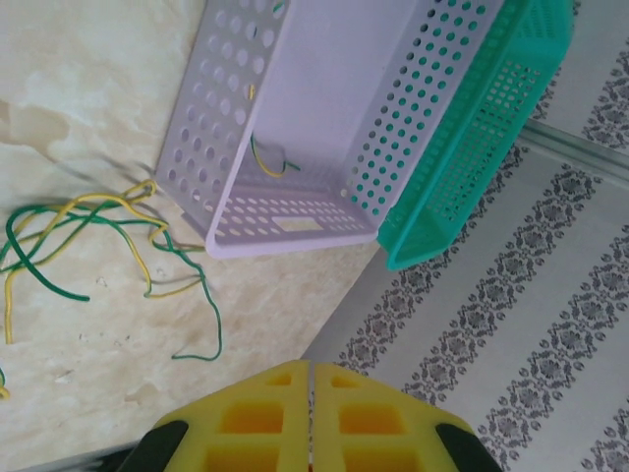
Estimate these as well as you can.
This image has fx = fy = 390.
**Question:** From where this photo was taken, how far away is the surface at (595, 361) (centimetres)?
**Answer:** Approximately 61.5 centimetres.

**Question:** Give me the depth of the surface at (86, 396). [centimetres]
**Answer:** Approximately 35.2 centimetres.

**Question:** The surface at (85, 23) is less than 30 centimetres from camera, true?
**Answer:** Yep.

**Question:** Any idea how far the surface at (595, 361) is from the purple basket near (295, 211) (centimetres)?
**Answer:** Approximately 57.9 centimetres.

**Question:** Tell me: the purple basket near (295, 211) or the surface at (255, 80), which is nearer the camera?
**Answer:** The surface at (255, 80).

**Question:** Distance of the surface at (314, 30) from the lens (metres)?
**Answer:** Approximately 0.317 metres.

